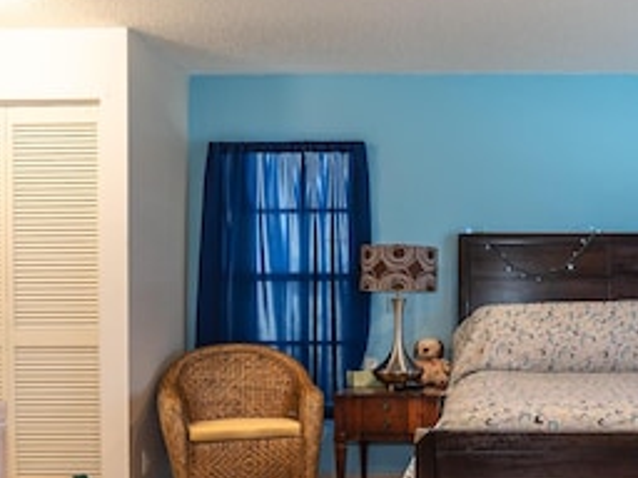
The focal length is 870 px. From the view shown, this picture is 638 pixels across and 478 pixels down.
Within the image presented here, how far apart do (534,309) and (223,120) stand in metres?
2.14

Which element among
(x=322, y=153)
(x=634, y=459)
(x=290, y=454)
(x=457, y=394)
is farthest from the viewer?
(x=322, y=153)

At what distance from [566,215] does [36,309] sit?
2.86 m

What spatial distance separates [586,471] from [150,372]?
2791 mm

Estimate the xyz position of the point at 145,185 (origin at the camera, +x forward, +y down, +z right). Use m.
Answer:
(4.74, -0.26, -0.86)

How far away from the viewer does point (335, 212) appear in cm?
504

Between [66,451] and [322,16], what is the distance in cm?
251

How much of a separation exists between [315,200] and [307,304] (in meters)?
0.60

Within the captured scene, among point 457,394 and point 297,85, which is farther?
point 297,85

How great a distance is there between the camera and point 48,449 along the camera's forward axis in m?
4.61

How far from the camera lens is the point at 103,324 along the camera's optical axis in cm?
449

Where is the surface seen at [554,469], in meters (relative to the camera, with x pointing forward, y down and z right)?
(2.49, 0.69, 0.70)

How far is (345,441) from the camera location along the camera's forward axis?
447cm

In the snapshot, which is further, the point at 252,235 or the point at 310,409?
the point at 252,235

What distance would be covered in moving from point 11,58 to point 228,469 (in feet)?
7.48

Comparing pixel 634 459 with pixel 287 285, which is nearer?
pixel 634 459

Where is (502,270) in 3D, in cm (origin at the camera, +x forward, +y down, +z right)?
(481, 17, 103)

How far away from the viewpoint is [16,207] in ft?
15.5

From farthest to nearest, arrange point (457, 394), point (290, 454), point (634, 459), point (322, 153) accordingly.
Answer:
point (322, 153) > point (290, 454) > point (457, 394) > point (634, 459)

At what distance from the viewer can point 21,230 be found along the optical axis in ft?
15.4

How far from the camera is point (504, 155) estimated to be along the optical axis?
4.96 m

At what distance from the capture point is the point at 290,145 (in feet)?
16.9

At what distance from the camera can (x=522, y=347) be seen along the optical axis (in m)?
4.24
